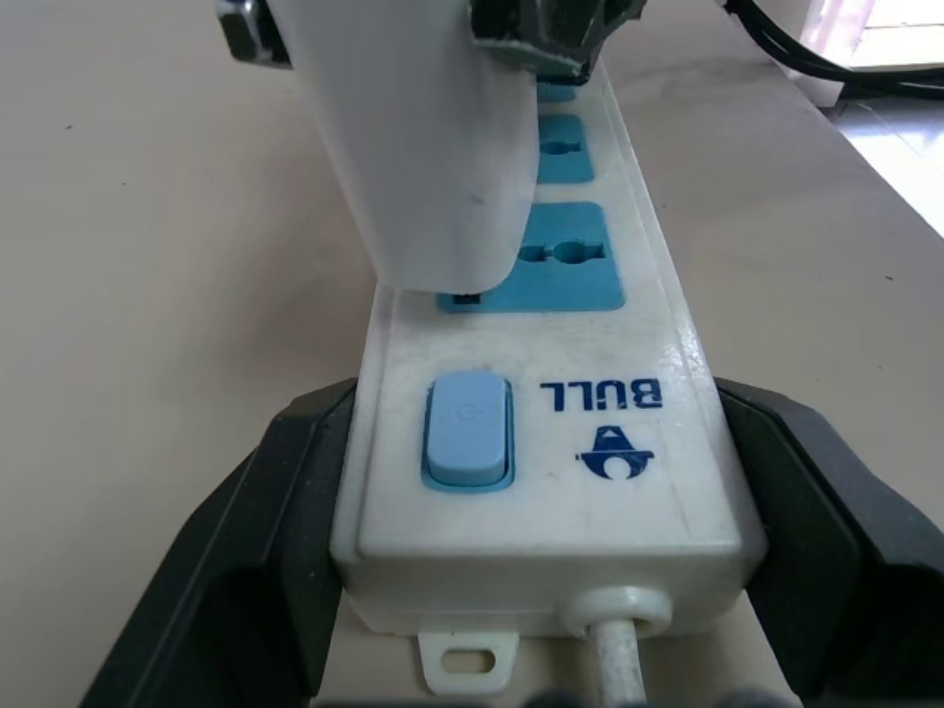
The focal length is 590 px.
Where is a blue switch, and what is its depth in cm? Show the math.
Pixel: (468, 431)
Edges: (424, 430), (512, 430)
Apparent size = 512 − 424 = 88 px
Real size ≈ 1.3 cm
Depth = focal length × real size ÷ apparent size = 590 × 1.3 ÷ 88 = 8.7 cm
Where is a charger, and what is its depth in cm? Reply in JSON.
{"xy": [419, 146], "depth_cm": 6.9}
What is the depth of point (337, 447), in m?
0.082
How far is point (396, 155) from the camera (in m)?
0.070
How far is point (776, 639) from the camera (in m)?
0.073
